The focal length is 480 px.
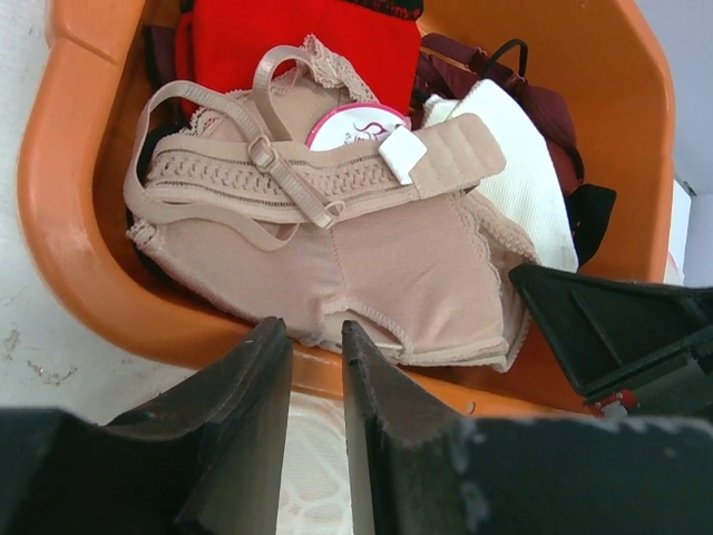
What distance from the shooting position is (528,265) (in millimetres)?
271

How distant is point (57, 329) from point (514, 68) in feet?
1.126

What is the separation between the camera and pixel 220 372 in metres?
0.095

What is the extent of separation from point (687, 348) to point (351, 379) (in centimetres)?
18.6

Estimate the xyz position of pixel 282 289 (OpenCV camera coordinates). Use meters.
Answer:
(-0.027, 0.008, 0.173)

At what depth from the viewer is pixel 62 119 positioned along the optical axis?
0.114 metres

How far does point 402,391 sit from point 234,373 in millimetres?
33

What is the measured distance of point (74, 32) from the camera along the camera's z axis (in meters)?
0.115

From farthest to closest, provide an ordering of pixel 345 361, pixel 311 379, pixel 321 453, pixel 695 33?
pixel 695 33
pixel 321 453
pixel 311 379
pixel 345 361

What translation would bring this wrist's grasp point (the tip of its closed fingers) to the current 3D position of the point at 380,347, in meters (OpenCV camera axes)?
(0.023, 0.011, 0.032)

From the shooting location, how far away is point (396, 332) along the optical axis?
0.603ft

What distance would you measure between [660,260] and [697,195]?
53.2cm

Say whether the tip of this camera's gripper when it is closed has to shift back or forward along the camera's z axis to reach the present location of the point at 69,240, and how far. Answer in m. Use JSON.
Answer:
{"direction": "back", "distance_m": 0.033}

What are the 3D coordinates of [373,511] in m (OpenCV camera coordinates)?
(0.002, 0.029, 0.057)

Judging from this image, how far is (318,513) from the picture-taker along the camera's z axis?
0.905ft

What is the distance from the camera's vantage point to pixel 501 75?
1.115 ft

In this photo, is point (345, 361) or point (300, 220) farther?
point (300, 220)

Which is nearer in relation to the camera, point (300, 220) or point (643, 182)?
point (300, 220)

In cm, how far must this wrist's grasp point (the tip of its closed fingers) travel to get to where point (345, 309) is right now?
3.2

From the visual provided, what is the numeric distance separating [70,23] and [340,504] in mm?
267

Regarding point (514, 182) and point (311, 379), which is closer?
point (311, 379)

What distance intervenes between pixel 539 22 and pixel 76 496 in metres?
0.377

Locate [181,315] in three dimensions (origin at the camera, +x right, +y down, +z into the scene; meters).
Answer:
(-0.051, 0.014, 0.137)

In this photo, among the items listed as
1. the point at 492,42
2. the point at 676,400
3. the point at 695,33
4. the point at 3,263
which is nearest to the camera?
the point at 3,263

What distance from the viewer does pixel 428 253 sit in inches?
8.06

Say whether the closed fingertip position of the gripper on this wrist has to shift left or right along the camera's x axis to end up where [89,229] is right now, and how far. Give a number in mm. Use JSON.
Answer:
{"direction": "left", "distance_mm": 54}

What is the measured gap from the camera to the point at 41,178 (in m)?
0.111
